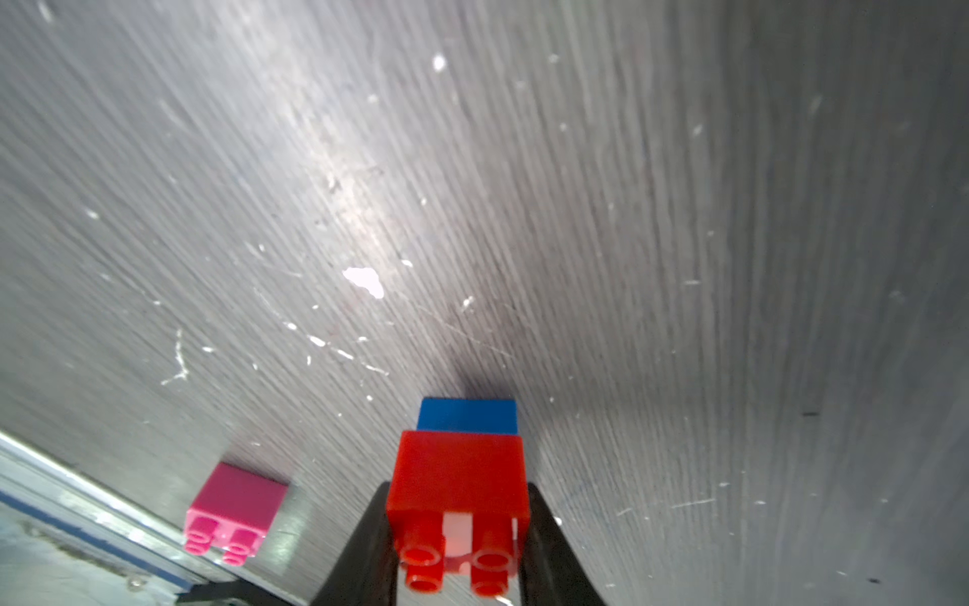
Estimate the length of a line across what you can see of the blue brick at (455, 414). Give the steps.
Real size ~ 3.0 cm
Edge pixels: (419, 413), (517, 417)
Size in the image = sqrt((517 - 419)**2 + (417 - 413)**2) = 98 px
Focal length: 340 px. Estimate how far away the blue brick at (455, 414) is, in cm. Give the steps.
Distance from the camera = focal length * real size / size in the image = 340 * 3.0 / 98 = 10.4 cm
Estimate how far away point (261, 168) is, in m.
0.072
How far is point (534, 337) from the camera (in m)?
0.093
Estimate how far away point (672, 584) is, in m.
0.180
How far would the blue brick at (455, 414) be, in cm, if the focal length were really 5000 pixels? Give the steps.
Distance from the camera = focal length * real size / size in the image = 5000 * 3.0 / 98 = 153.1 cm
